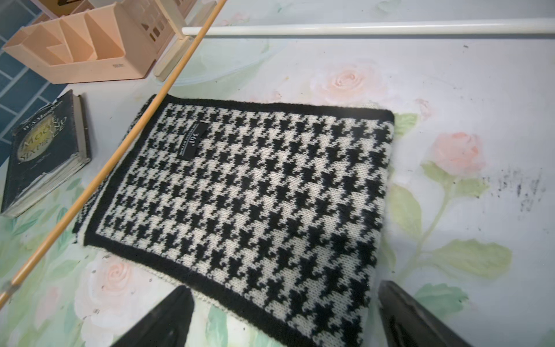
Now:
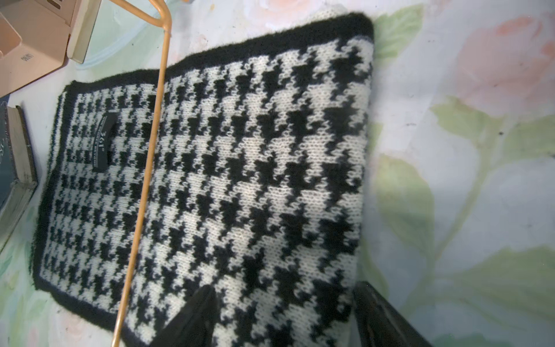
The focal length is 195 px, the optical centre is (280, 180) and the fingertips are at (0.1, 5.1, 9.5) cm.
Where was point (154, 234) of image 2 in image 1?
[234, 207]
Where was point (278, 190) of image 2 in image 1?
[335, 190]
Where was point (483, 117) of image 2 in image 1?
[446, 174]
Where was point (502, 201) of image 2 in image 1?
[455, 215]
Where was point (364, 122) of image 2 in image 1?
[388, 163]
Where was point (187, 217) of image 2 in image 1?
[266, 198]
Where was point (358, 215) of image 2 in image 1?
[382, 211]
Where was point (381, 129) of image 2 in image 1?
[394, 170]
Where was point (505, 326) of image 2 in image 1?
[458, 279]
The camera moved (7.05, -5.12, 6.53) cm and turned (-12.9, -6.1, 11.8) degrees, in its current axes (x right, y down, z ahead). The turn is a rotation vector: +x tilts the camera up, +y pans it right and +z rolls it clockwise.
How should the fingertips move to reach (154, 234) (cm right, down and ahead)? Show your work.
Match in image 1: (234, 207)
Lens distortion: small
Without the rotation = (234, 207) rotated by (12.9, 6.1, -11.8) degrees = (258, 170)
Shift in x = 258 − 154 = 104 px
Pixels from centre = 258 − 280 = -22 px
Depth = (focal length × move right − pixels from centre × move ahead) ÷ shift = (195 × 7.05 − (-22) × 6.53) ÷ 104 = (1374.75 − (-143.66)) ÷ 104 = 1518.41 ÷ 104 = 14.6 cm
Right of the camera ≈ -9.5 cm
Down from the camera ≈ 3.8 cm
From the fingertips = (right, down, depth) − fingertips = (-9.5, 3.8, 14.6) − (0.1, 5.1, 9.5) = (-9.6, -1.3, 5.1) cm
Would closing now pinch that exact spot? no
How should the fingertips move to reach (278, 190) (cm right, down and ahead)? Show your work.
Match in image 1: (335, 190)
Lens distortion: small
Without the rotation = (335, 190) rotated by (12.9, 6.1, -11.8) degrees = (356, 131)
Shift in x = 356 − 278 = 78 px
Pixels from centre = 356 − 280 = 76 px
Depth = (focal length × move right − pixels from centre × move ahead) ÷ shift = (195 × 7.05 − 76 × 6.53) ÷ 78 = (1374.75 − 496.28) ÷ 78 = 878.47 ÷ 78 = 11.3 cm
Right of the camera = (x − centre x) × depth ÷ focal length = (278 − 280) × 11.3 ÷ 195 = -0.1 cm
Down from the camera = (y − centre y) × depth ÷ focal length = (190 − 180) × 11.3 ÷ 195 = 0.6 cm
From the fingertips = (right, down, depth) − fingertips = (-0.1, 0.6, 11.3) − (0.1, 5.1, 9.5) = (-0.2, -4.5, 1.8) cm
Would closing now pinch that exact spot? no
